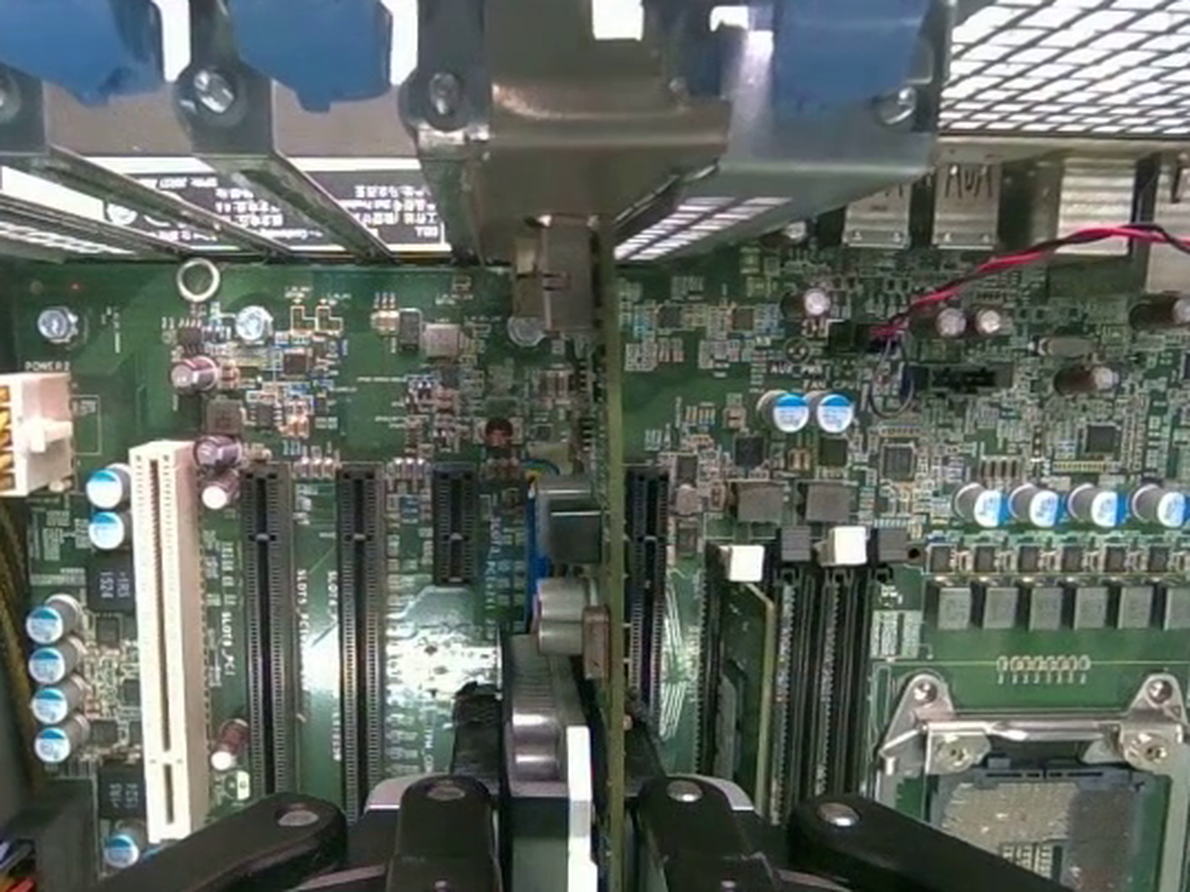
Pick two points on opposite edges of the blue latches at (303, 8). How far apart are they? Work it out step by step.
True size ≈ 1.1 cm
Edges: (231, 11), (381, 5)
Size in pixels = √((381 − 231)² + (11 − 5)²) = 150 px
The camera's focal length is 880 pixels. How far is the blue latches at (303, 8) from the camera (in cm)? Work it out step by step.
Depth = focal length × true size ÷ size in pixels = 880 × 1.1 ÷ 150 = 6.5 cm
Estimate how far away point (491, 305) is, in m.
0.19
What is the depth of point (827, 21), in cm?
6.6
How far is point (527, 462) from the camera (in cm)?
19.1
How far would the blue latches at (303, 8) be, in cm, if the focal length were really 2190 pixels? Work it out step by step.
Depth = focal length × true size ÷ size in pixels = 2190 × 1.1 ÷ 150 = 16.1 cm
